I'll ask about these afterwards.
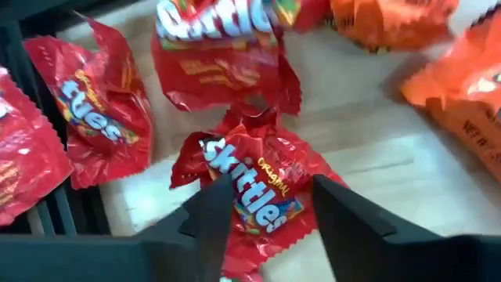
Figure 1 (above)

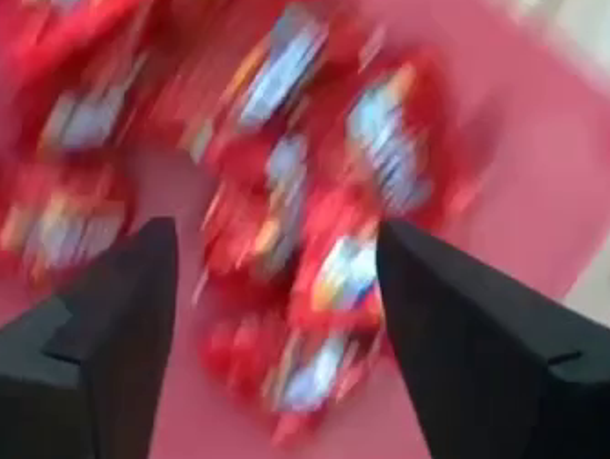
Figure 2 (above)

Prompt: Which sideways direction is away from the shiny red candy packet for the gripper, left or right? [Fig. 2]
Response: right

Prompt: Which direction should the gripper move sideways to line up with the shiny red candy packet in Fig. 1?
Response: left

